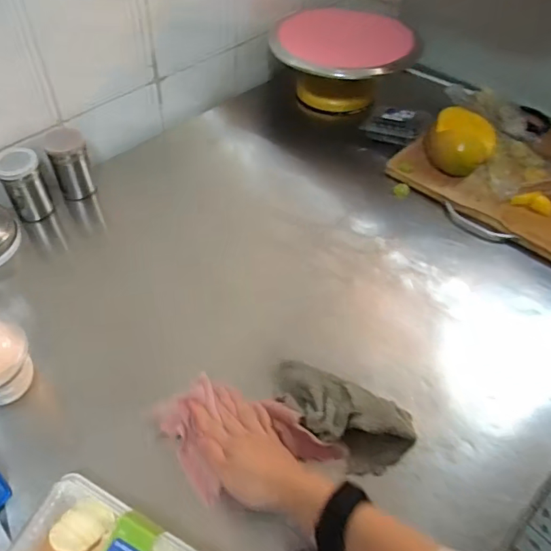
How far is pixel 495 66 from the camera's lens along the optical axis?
105.1cm

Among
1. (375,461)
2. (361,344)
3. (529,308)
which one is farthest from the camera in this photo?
(529,308)

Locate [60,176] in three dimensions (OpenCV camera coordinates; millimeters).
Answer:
(-369, -172, 742)

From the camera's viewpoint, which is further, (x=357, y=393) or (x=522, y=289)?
(x=522, y=289)

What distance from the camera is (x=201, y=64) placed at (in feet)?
2.917

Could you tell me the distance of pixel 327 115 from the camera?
0.976 meters

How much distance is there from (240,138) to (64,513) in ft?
2.510

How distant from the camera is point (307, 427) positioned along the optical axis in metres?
0.564

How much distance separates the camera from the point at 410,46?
87.8cm

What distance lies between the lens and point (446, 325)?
2.228 ft

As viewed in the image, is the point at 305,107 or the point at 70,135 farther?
the point at 305,107

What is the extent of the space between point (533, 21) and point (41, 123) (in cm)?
92.2

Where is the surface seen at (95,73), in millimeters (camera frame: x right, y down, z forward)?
(-308, -347, 733)

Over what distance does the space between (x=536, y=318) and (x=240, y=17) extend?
2.416 feet

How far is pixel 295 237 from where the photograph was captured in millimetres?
779

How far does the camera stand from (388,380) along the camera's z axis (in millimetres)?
614

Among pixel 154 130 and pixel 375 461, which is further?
pixel 154 130

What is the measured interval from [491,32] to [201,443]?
99.3cm

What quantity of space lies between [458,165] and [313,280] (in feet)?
1.064

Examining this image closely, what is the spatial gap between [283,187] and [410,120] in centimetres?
25.8

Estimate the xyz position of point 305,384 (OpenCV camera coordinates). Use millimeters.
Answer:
(29, 126, 591)

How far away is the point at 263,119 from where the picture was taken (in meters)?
1.023

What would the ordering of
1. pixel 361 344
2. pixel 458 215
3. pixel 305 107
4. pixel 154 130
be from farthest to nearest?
pixel 305 107 > pixel 154 130 > pixel 458 215 > pixel 361 344
